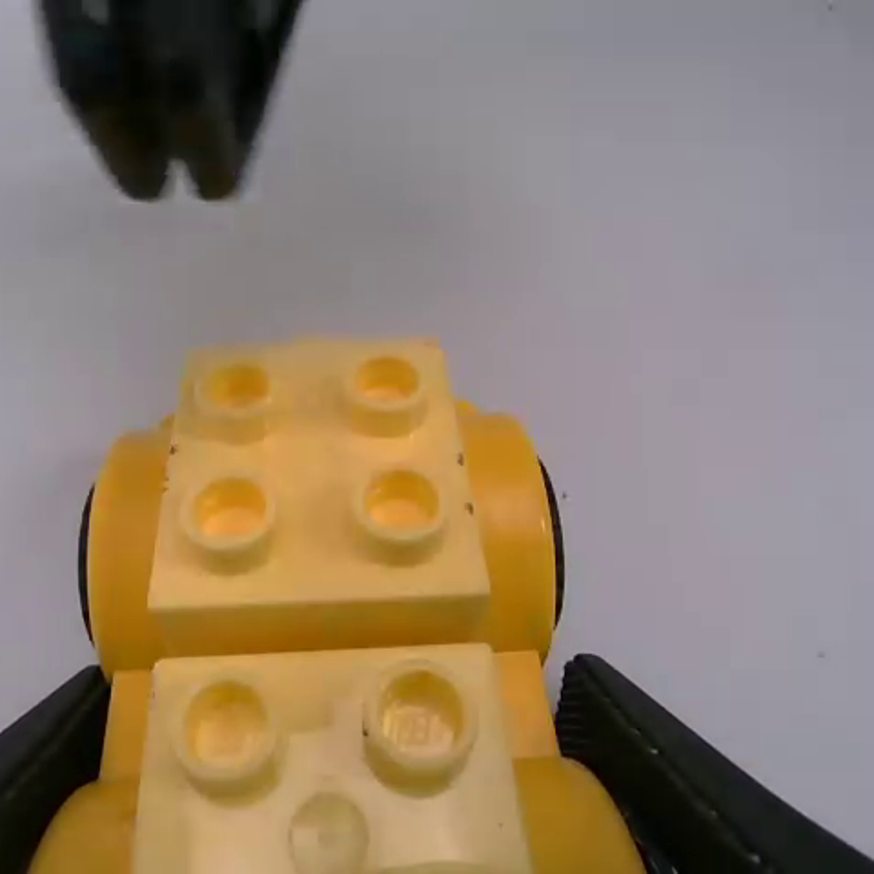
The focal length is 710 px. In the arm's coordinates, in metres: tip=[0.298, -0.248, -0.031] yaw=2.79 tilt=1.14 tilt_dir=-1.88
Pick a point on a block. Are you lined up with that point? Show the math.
Block: pixel (348, 760)
Spot straight below the gripper: (341, 701)
Gap right in the image ≈ 0.003 m
Gap up in the image ≈ -0.015 m
Image right, in the arm's axes = (cos(yaw), sin(yaw)) = (cos(2.79), sin(2.79)) = (-0.939, 0.344)
Image up, in the arm's axes = (-sin(yaw), cos(yaw)) = (-0.344, -0.939)
Move = gap right × image right + gap up × image up = 0.003 × (-0.939, 0.344) + (-0.015) × (-0.344, -0.939) = (0.002, 0.015) m
Target = tip + move = (0.298, -0.248) + (0.002, 0.015) = (0.300, -0.233) m
Length of the move = √(0.002² + 0.015²) = 0.015 m
Lined up (within 0.02 m)? 0.015 < 0.02, so yes
